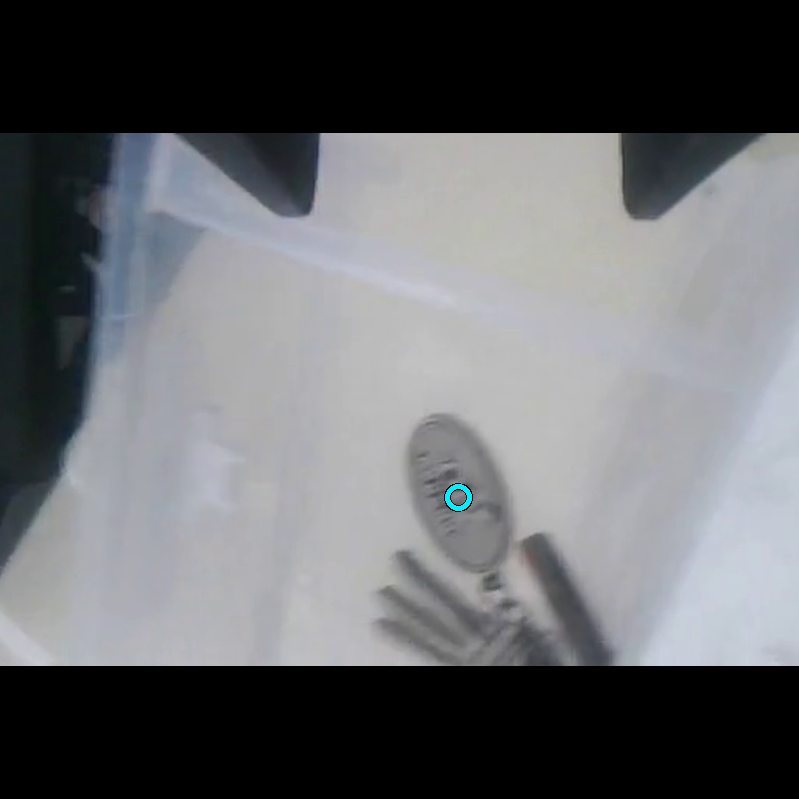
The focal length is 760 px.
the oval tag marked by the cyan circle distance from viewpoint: 35.1cm
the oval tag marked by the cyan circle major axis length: 7.6cm
